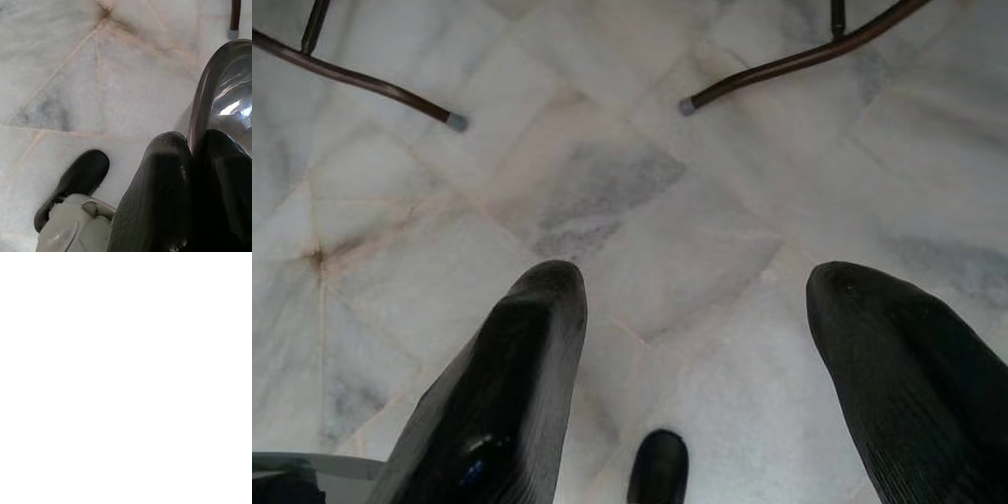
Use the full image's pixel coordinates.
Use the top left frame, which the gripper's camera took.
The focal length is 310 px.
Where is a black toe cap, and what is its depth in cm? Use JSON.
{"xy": [74, 180], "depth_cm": 58.6}
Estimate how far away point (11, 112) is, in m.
0.599
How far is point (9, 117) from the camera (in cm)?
59.8
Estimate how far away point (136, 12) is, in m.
0.681
